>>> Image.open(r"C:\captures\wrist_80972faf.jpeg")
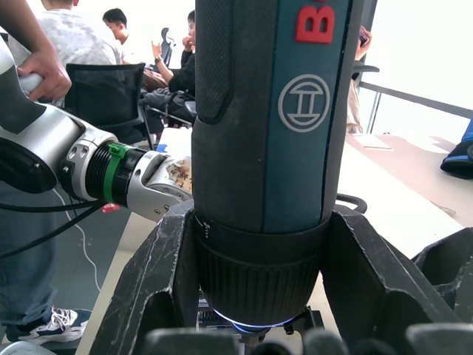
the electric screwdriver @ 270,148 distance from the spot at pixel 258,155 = 3 millimetres
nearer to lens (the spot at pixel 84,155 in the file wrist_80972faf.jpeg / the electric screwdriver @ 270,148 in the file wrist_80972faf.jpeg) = the electric screwdriver @ 270,148 in the file wrist_80972faf.jpeg
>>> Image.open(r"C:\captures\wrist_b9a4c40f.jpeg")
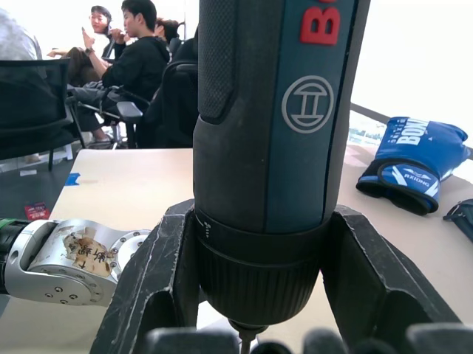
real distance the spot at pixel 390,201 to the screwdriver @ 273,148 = 532 millimetres
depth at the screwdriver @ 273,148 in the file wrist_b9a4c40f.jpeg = 61 millimetres
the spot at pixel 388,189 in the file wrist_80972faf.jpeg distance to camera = 421 millimetres
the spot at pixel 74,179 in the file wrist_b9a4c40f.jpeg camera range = 476 millimetres
